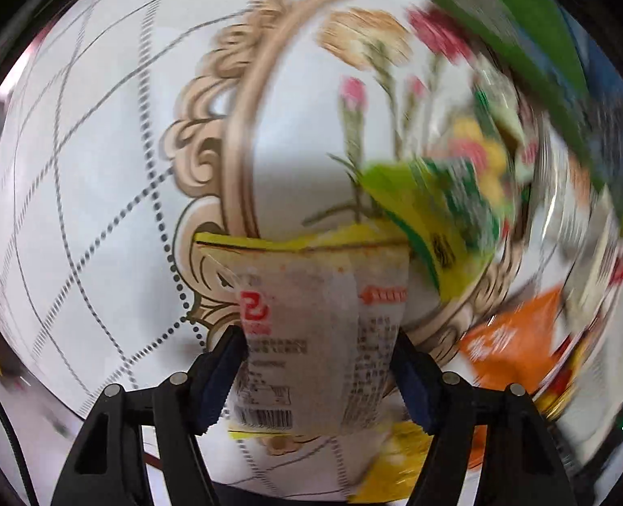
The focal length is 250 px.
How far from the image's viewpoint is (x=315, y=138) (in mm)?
91

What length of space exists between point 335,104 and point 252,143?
37 millimetres

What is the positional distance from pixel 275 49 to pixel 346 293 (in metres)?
0.11

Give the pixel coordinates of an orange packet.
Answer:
[513, 344]

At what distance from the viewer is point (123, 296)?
0.10 m

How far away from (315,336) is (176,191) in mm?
83

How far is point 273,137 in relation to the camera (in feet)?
0.29

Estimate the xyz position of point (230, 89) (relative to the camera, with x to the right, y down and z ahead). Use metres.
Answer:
(-0.033, -0.068, 0.083)

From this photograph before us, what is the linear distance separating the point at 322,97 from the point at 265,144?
0.101ft

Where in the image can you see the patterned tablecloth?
(89, 190)

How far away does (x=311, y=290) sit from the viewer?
95 millimetres

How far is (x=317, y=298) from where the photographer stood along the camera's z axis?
0.311 ft

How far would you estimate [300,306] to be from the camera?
3.76 inches

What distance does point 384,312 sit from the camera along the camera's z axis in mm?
92

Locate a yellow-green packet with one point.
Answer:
(432, 214)

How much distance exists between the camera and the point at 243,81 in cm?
8.2

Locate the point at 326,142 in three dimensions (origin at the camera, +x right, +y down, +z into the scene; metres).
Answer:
(0.006, -0.044, 0.092)
